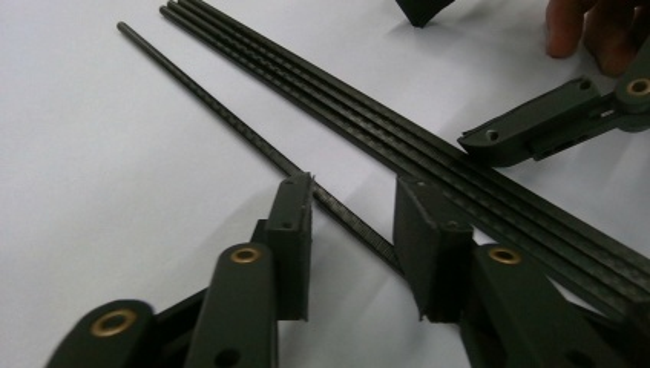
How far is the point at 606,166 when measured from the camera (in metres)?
0.132

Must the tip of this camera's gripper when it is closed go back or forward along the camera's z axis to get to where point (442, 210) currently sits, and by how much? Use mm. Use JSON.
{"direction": "back", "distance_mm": 37}

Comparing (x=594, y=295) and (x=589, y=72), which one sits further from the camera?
(x=589, y=72)

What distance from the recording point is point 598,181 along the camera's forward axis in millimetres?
129

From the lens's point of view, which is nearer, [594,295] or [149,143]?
[594,295]

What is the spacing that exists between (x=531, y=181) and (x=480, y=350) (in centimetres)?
8.7

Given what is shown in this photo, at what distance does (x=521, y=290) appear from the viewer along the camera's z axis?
0.188ft

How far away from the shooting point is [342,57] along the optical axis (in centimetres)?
15.3

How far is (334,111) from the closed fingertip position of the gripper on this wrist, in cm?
4.2

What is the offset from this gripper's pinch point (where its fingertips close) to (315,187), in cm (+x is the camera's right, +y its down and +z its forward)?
(-1.3, -0.6, 0.5)

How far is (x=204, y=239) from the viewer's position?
0.108 m

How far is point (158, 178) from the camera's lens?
118 mm

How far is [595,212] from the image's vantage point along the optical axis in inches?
4.82

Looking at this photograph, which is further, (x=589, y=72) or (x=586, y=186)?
(x=589, y=72)

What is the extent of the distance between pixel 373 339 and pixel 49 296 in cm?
9.6

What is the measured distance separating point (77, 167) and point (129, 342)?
9.6 centimetres

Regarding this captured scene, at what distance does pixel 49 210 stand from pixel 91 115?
4.0 centimetres

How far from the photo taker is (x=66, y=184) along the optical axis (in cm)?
11.4

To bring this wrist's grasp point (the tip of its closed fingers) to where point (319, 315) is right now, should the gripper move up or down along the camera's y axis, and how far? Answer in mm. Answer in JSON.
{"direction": "down", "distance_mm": 32}

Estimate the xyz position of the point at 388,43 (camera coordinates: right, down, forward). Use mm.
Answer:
(30, -68, 159)

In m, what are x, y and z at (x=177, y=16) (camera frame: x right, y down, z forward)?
(-0.069, -0.079, 0.154)

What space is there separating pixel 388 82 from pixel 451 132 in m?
0.036

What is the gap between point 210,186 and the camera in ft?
0.386

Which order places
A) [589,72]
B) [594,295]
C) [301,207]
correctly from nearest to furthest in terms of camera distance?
[301,207] < [594,295] < [589,72]

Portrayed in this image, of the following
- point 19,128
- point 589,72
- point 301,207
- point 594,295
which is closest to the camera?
point 301,207

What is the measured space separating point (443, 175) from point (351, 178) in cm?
3.3

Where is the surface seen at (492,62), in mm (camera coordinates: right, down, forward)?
(80, -58, 158)
